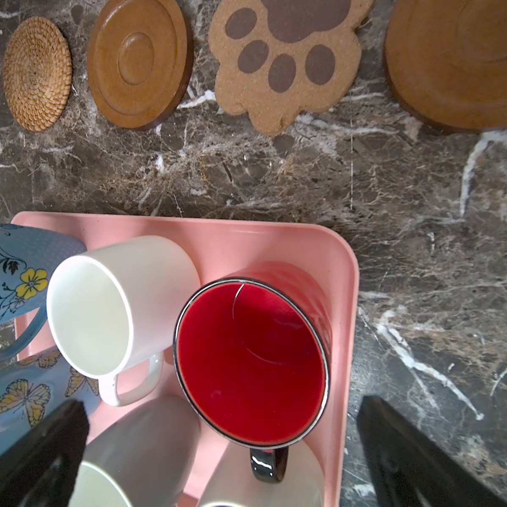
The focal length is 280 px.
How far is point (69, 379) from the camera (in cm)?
28.4
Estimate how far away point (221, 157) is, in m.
0.239
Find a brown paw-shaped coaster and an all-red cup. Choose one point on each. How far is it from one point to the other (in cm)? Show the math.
Brown paw-shaped coaster: at (287, 50), depth ≈ 20.4 cm
All-red cup: at (253, 326), depth ≈ 23.2 cm
Difference across the image ≈ 19.3 cm
Depth difference = 23.2 - 20.4 = 2.8 cm
Total distance = sqrt(difference across the image^2 + depth difference^2) = sqrt(19.3^2 + 2.8^2) = 19.5 cm
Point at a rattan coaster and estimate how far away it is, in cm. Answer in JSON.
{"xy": [36, 57], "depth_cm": 30.2}
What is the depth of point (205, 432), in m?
0.272
